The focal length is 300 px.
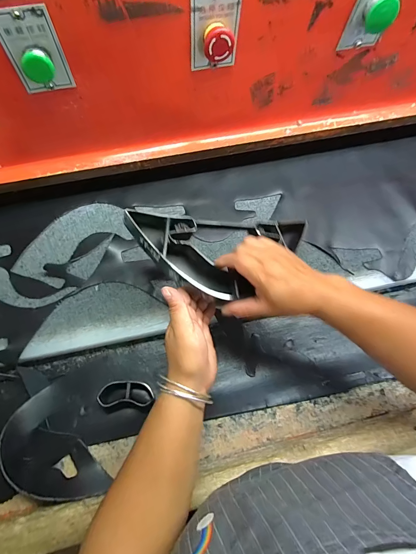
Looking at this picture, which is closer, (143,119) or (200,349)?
(200,349)

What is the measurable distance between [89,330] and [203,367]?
221 mm

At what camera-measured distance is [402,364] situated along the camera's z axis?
35.0cm

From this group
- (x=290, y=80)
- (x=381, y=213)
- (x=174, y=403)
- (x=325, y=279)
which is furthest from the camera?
(x=381, y=213)

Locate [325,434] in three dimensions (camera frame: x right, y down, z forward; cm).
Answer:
(16.6, 22.3, 43.5)

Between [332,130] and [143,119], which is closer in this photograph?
[143,119]

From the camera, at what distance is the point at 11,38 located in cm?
31.6

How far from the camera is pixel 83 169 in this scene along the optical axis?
0.495 meters

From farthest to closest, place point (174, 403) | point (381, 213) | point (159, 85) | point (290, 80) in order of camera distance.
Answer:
point (381, 213) → point (290, 80) → point (159, 85) → point (174, 403)

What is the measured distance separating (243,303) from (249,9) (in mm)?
353

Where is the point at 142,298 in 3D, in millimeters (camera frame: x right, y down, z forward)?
(-108, 35, 490)

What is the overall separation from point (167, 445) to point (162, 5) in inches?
18.73

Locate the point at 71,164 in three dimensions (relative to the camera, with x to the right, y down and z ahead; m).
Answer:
(-0.229, -0.189, 0.488)

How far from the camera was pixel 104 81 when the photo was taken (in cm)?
38.8

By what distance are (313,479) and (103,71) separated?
50.5 centimetres

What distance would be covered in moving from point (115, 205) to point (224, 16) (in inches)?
12.79

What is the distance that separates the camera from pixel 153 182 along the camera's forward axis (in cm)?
59.0

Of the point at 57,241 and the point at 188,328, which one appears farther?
the point at 57,241

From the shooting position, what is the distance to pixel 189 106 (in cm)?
45.3

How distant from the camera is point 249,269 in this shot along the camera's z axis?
355 millimetres

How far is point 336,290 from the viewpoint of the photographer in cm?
35.9

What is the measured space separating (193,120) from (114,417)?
484mm

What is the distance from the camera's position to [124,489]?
0.987 ft
